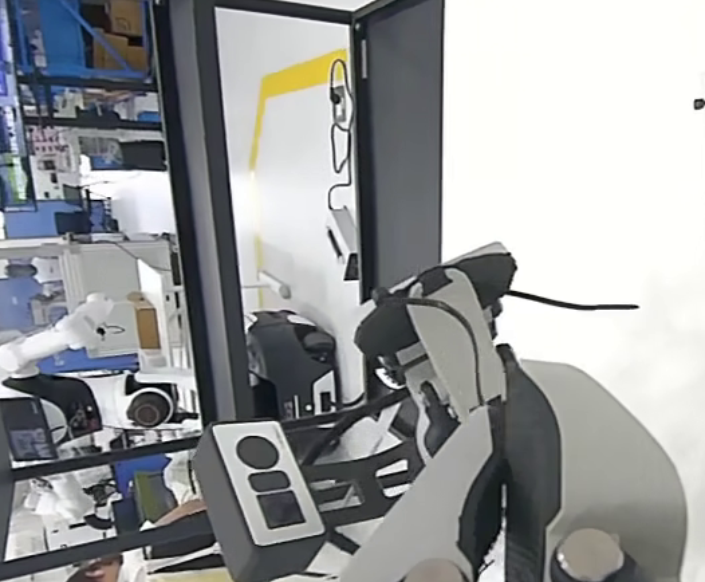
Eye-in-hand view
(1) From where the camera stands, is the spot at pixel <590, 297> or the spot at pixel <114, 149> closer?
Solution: the spot at pixel <590, 297>
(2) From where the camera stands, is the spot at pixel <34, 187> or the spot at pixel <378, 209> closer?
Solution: the spot at pixel <378, 209>
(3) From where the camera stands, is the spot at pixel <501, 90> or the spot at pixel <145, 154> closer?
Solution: the spot at pixel <501, 90>
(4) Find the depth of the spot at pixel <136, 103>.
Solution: about 4.41 m
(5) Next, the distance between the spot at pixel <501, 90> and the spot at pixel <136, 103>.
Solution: about 4.21 m
